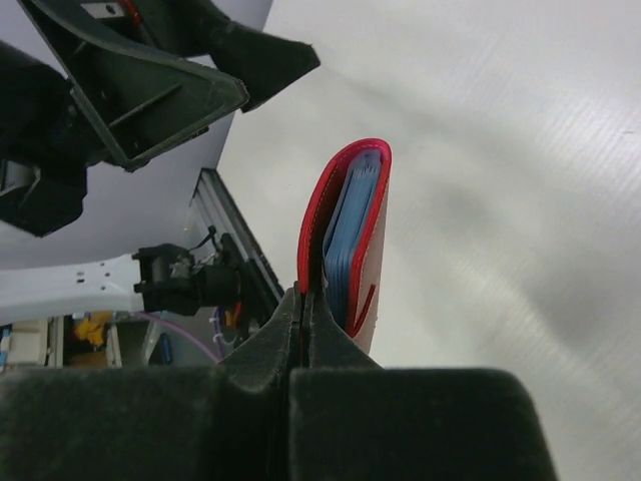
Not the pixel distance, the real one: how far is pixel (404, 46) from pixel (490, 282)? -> 232 mm.
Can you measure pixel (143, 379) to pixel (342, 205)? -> 120 mm.
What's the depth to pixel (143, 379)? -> 34 mm.
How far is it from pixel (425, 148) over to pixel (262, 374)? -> 301 mm.
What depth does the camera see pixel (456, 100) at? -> 315 mm.
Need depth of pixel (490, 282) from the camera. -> 281 mm.
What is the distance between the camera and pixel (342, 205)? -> 149 mm.
